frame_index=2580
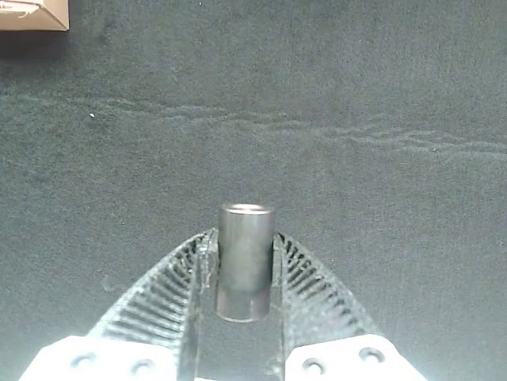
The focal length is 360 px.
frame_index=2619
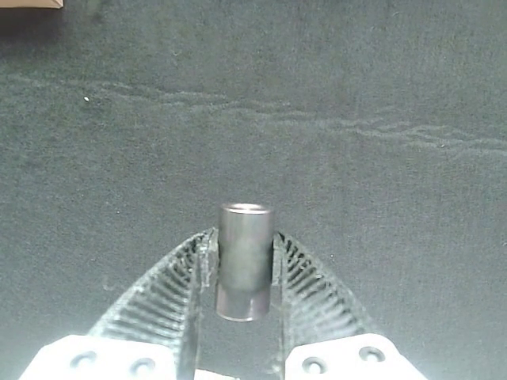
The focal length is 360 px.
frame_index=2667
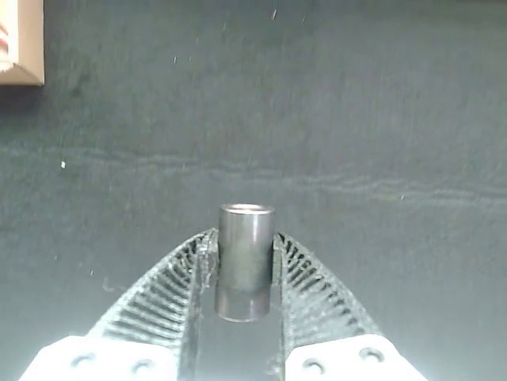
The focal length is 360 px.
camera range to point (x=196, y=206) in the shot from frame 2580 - 27 centimeters.
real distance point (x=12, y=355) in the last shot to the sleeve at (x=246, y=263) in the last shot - 23 centimeters.
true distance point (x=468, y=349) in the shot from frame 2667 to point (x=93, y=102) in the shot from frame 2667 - 36 centimeters.
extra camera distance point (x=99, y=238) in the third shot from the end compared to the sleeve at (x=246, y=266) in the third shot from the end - 14 centimeters.
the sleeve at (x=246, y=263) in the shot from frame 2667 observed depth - 12 centimeters.
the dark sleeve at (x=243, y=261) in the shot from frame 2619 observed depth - 12 centimeters.
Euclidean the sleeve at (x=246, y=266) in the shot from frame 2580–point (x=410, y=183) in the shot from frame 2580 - 21 centimeters.
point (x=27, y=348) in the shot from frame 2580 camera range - 27 centimeters.
